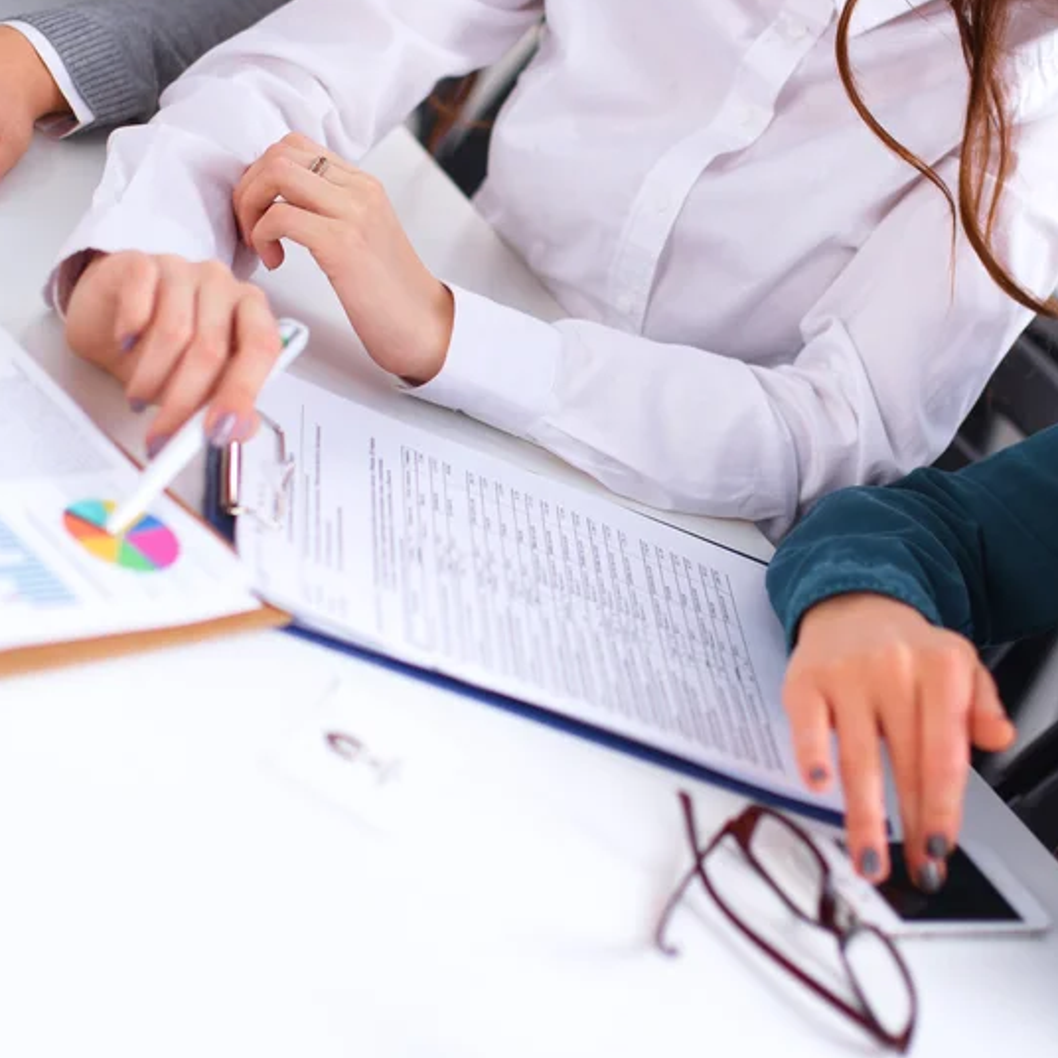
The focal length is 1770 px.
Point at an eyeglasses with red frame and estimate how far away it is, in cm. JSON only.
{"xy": [814, 910], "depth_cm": 72.6}
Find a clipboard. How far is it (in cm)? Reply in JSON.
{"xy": [601, 737], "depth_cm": 76.6}
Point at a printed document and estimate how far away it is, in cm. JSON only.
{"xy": [522, 585], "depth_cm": 81.6}
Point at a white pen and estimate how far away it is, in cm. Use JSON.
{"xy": [192, 441], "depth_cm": 76.3}
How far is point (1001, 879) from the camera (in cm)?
78.3
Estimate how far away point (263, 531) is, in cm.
77.3
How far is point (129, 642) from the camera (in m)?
0.717
